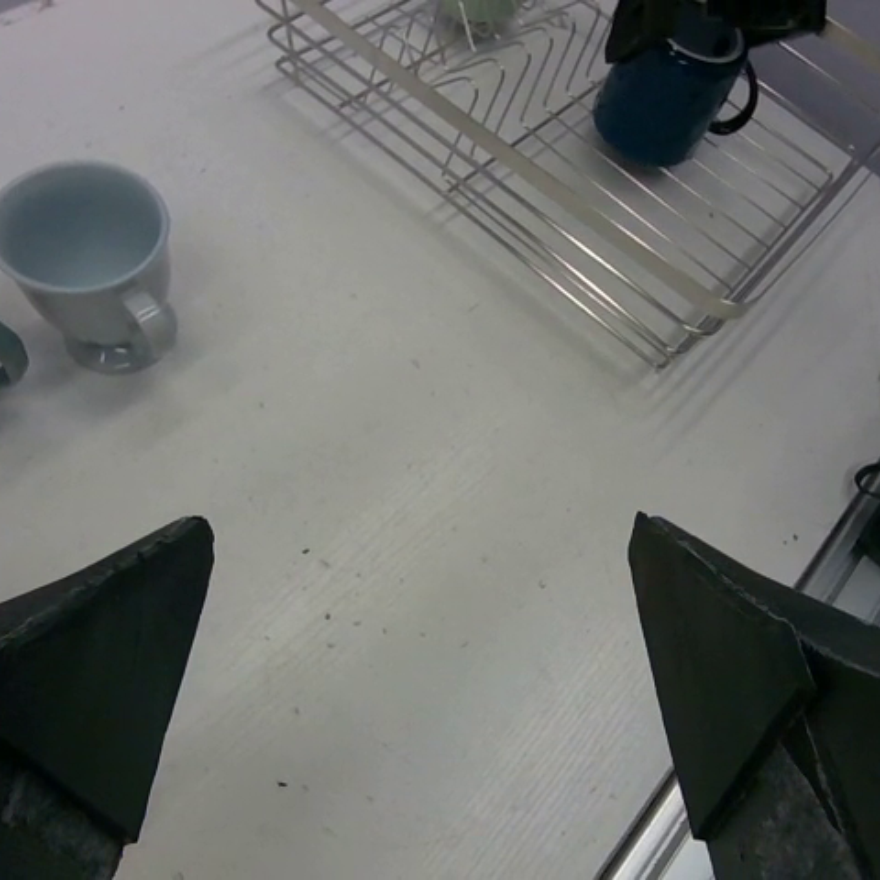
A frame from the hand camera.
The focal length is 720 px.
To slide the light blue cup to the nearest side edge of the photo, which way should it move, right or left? left
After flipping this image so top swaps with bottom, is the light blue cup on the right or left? left
